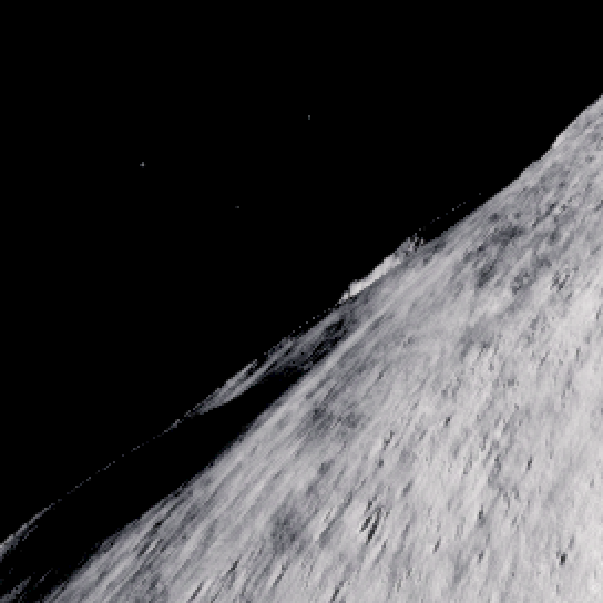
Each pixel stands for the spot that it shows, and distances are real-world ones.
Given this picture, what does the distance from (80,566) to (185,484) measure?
1319cm

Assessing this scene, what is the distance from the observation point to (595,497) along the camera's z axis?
12.2 m

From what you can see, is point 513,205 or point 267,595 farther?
point 513,205

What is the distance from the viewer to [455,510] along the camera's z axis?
1748 centimetres

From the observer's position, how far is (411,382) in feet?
111

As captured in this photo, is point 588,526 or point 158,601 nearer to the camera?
point 588,526

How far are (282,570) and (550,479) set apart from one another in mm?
14863

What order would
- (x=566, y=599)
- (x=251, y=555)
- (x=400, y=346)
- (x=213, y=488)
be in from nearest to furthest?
(x=566, y=599), (x=251, y=555), (x=400, y=346), (x=213, y=488)

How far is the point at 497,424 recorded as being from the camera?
64.5ft

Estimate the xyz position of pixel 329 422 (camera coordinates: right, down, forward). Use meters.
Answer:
(1.65, 7.41, 41.87)

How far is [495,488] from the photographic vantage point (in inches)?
646

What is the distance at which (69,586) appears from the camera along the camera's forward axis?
6504 cm

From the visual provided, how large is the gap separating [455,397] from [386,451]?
3.80 meters

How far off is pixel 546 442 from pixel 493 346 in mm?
11003

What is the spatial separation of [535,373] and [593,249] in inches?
313

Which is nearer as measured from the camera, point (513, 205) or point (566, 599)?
point (566, 599)

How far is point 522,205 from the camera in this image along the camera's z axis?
195 feet

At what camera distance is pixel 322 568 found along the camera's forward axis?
22804 millimetres

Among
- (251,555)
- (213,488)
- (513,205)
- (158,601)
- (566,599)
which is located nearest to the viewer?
(566,599)

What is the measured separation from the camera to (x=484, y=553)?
14.5 metres

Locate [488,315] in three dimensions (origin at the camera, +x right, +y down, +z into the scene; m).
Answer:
(8.42, 0.81, 31.91)

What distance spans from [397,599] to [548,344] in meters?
9.14

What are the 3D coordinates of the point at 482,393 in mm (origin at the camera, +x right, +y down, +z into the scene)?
(5956, 3146, 23218)
